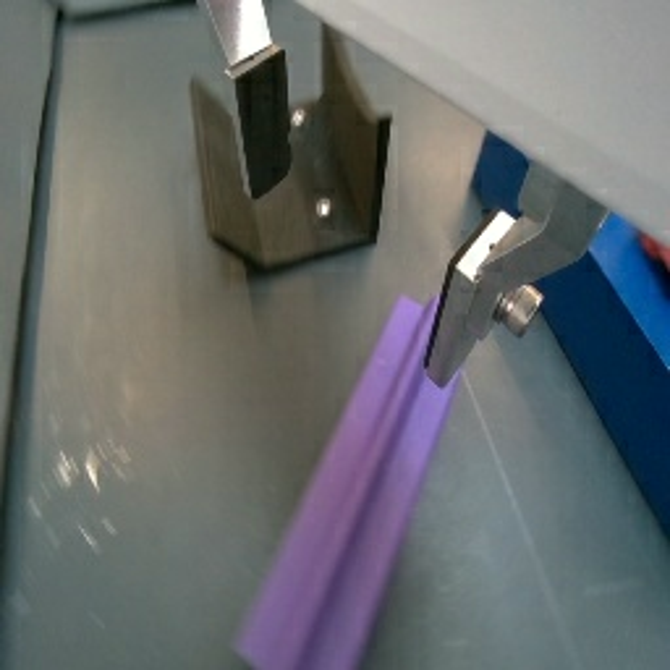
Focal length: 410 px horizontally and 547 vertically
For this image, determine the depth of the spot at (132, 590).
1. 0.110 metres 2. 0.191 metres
2
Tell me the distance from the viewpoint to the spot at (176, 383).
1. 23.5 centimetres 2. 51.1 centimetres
1
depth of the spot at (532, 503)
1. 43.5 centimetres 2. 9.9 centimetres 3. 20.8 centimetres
3
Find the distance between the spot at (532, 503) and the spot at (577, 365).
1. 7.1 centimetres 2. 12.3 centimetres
1
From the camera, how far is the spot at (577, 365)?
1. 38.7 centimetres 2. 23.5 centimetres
2
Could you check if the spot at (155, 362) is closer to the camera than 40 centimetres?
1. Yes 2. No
1
